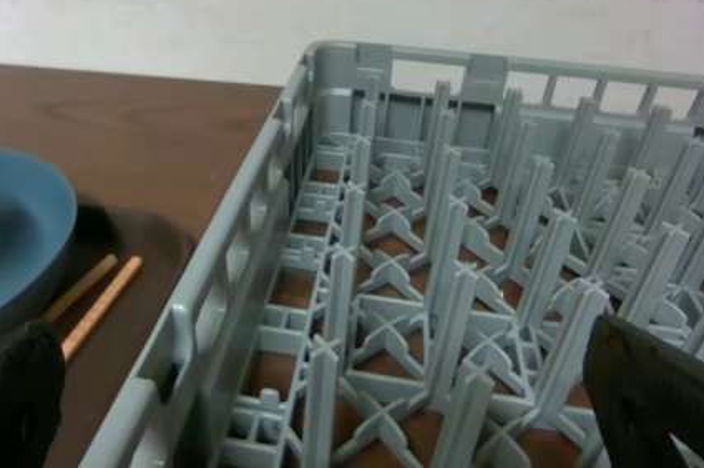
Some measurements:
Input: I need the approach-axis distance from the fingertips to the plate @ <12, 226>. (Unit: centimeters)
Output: Roughly 25 centimeters.
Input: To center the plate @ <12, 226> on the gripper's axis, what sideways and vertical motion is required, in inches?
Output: 8 inches left and 5 inches down.
